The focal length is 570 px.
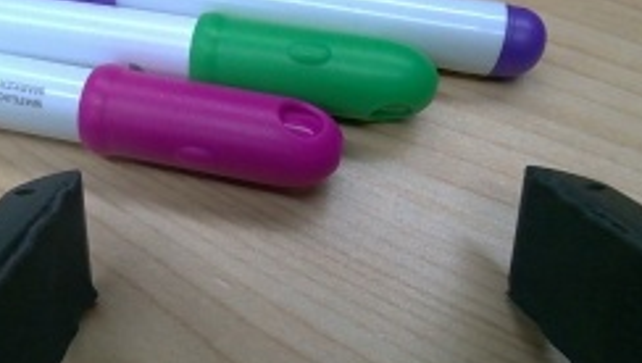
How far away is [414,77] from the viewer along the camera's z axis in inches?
4.32

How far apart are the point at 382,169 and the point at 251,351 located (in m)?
0.04

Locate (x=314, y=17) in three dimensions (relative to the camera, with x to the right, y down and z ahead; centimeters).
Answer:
(-0.2, -3.4, 11.6)

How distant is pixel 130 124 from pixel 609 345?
8.0cm

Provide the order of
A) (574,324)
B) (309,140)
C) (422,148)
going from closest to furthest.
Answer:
(574,324)
(309,140)
(422,148)

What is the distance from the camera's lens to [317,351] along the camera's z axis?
3.99 inches

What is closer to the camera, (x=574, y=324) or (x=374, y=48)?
(x=574, y=324)

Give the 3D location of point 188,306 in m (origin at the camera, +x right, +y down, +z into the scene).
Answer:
(-0.024, 0.023, 0.102)

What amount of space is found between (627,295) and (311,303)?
0.167ft

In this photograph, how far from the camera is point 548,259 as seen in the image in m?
0.09

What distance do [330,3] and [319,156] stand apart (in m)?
0.04

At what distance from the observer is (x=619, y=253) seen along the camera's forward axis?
0.236ft

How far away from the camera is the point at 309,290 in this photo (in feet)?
0.35

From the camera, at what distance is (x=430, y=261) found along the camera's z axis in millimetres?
111

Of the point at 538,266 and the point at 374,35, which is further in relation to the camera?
the point at 374,35

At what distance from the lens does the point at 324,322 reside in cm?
10.4

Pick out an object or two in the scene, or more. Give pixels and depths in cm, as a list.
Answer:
- magenta marker (35, 96): 10.2 cm

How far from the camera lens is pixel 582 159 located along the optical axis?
126 millimetres
